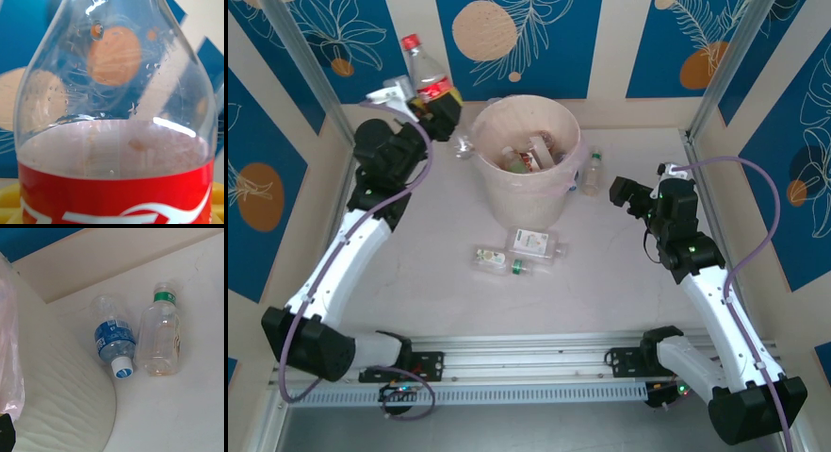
remaining end effector advance to the blue-labelled bottle @ [111, 337]:
29.6 centimetres
the green-capped bottle @ [159, 340] horizontal side vs hand:
right
the blue-labelled bottle @ [111, 337] lateral position vs fingertips:
4.7 centimetres to the left
depth to the green-capped bottle @ [159, 340]:
39.3 centimetres
